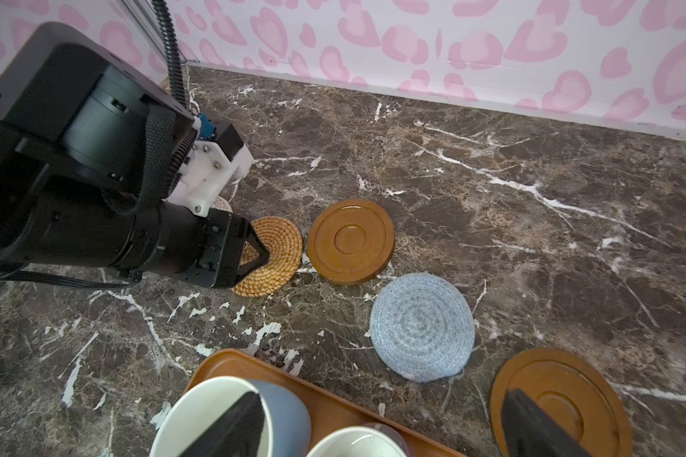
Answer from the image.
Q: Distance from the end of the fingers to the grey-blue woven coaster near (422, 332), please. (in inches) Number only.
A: 7.8
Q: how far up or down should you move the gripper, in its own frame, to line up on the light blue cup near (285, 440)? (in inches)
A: down by 4.1
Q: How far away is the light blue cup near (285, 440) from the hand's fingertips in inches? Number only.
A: 5.1
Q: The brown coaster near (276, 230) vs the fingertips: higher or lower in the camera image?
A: higher
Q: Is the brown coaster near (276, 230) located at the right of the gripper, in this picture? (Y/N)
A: N
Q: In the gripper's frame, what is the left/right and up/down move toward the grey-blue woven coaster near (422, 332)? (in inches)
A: right by 1.8, down by 4.5
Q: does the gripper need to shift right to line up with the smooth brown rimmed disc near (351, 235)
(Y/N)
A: N
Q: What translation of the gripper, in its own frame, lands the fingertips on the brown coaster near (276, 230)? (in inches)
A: left by 5.2, down by 2.3, forward by 10.9
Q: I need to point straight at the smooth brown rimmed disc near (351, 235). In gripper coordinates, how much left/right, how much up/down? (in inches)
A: left by 1.3, down by 2.2
